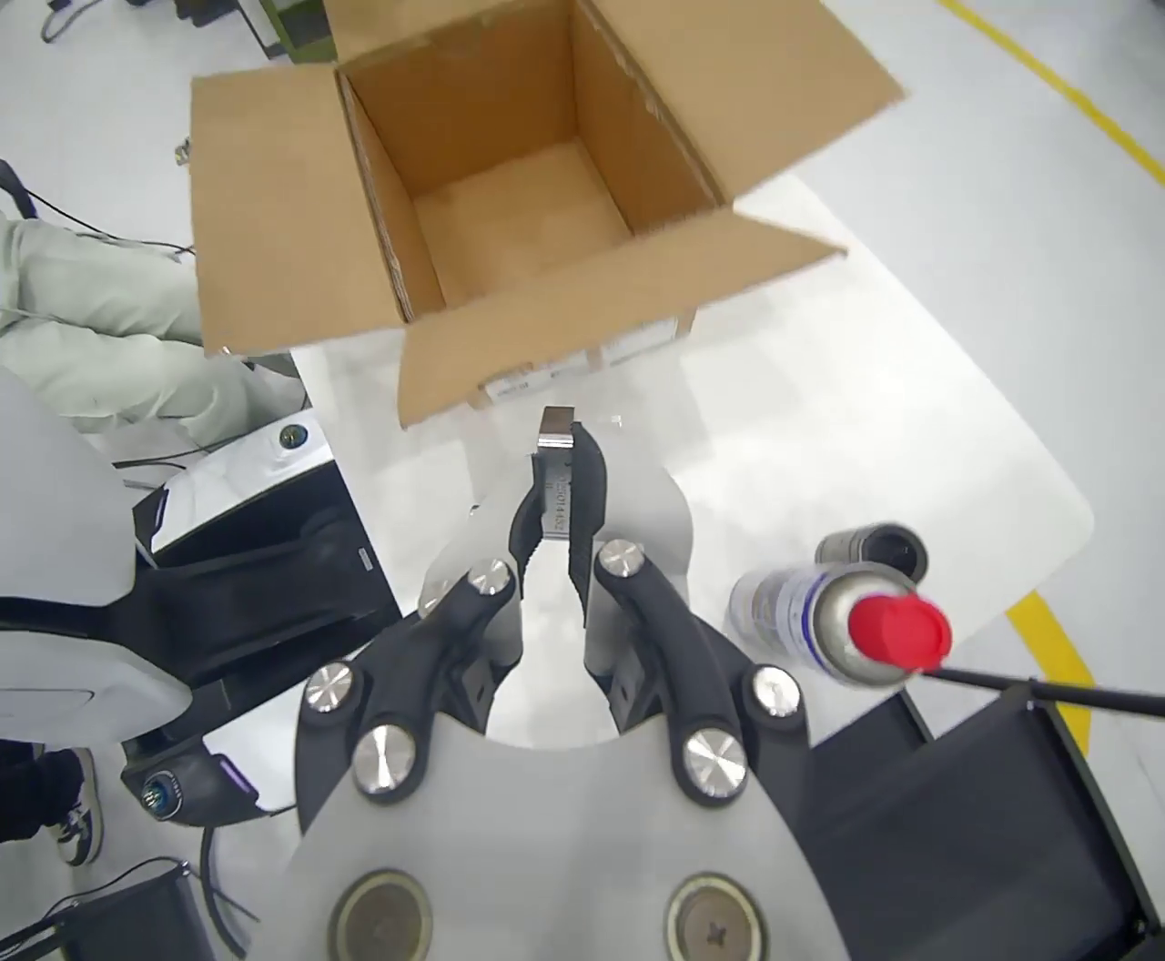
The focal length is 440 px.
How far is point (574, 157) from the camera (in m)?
0.50
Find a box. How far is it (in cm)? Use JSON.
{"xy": [515, 185], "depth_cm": 49.9}
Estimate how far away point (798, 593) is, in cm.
24.2
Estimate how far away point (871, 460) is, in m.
0.39
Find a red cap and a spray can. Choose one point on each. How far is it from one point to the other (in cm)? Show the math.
Red cap: at (904, 632), depth ≈ 19.0 cm
Spray can: at (856, 622), depth ≈ 20.6 cm
Gap across the image ≈ 1.3 cm
Depth gap = 20.6 − 19.0 = 1.6 cm
Total distance = √(gap across the image² + depth gap²) = √(1.3² + 1.6²) = 2.1 cm
